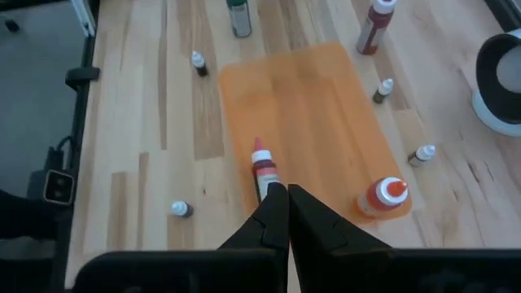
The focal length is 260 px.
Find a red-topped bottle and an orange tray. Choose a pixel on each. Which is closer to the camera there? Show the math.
Red-topped bottle: at (264, 172), depth ≈ 34.4 cm
Orange tray: at (297, 102), depth ≈ 42.5 cm
Comparison: 34.4 < 42.5
Closer: red-topped bottle
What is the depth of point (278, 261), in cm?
3.5
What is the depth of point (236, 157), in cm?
39.9
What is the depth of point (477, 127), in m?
0.387
